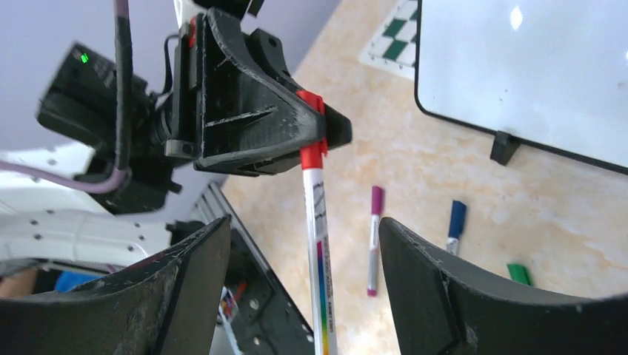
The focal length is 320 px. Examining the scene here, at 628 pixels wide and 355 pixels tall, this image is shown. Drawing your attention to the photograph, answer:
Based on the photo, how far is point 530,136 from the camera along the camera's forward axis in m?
0.30

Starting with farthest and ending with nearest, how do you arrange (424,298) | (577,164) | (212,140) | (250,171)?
(577,164)
(250,171)
(212,140)
(424,298)

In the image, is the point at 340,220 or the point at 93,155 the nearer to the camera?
the point at 93,155

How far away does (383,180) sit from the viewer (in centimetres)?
43.6

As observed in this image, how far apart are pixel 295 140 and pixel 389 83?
1.291 ft

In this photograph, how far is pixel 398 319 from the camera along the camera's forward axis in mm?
115

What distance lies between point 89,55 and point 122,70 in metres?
0.06

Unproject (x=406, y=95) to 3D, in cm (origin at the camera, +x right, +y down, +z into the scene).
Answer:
(13.5, -12.4, 46.8)

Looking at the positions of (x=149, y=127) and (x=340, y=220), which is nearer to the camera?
(x=149, y=127)

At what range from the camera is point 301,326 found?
0.43 metres

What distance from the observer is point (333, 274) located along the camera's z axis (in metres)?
0.43

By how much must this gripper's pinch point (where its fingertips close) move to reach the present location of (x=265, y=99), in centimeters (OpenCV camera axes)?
(-2.3, -6.4, 2.5)

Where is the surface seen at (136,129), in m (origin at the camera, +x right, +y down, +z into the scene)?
(-0.142, -0.040, 0.255)

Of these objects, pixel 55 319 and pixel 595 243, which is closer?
pixel 55 319

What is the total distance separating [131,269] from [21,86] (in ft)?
2.25

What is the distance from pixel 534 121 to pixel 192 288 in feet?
1.05

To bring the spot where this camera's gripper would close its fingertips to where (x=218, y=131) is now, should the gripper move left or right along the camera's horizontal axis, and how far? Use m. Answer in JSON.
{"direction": "left", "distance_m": 0.053}

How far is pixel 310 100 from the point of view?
0.17 m

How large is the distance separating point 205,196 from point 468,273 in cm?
77.5

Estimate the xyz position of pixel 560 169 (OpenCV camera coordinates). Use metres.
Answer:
(0.231, -0.009, 0.297)

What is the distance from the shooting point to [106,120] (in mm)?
245

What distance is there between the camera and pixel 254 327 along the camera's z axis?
487 mm

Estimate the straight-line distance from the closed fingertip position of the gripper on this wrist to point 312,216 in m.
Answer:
0.005

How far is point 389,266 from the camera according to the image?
0.419 ft

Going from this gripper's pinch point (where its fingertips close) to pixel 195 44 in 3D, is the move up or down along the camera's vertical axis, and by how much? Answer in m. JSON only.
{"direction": "up", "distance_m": 0.106}

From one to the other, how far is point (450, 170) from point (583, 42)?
0.17 metres

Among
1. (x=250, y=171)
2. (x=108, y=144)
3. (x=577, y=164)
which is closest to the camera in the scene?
(x=250, y=171)
